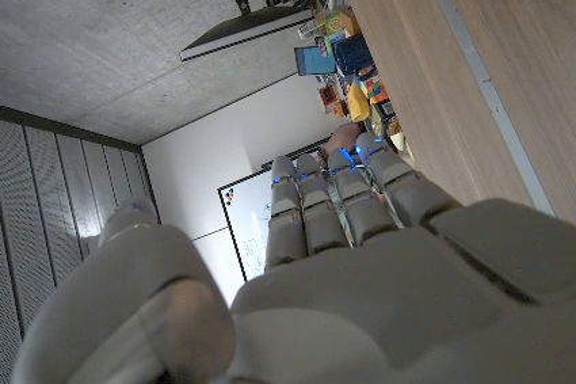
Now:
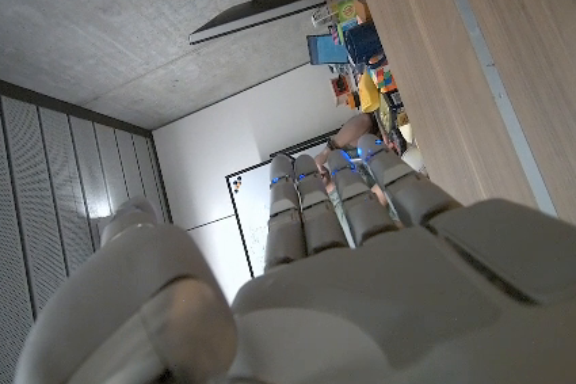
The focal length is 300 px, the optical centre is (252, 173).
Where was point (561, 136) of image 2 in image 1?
[561, 149]
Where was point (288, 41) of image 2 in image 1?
[275, 53]
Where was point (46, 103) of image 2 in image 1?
[32, 123]
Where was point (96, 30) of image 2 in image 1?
[84, 48]
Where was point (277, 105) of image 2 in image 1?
[266, 115]
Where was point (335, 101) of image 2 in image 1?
[323, 110]
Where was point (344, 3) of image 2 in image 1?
[331, 17]
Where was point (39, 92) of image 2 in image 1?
[24, 112]
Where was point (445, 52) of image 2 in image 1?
[438, 66]
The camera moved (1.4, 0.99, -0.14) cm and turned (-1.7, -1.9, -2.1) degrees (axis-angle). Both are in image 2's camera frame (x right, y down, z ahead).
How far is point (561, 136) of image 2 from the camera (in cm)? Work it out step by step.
Same point in image 1: (561, 149)
Lens distortion: small
Corrected for the turn = (561, 149) rotated by (1.7, 1.9, 2.1) degrees = (584, 151)
Parallax in x = 584 − 561 = 23 px
Pixels from centre = 584 − 252 = 332 px
Depth = (focal length × move right − pixels from centre × move ahead) / parallax = (300 × 1.4 − 332 × (-0.14)) / 23 = (420 − (-46.48)) / 23 = 466.48 / 23 = 20.3 cm
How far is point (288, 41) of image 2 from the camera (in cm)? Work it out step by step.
Same point in image 1: (275, 53)
Lens distortion: small, but non-square pixels can throw off triangulation
Depth by eye ≈ 203.2 cm
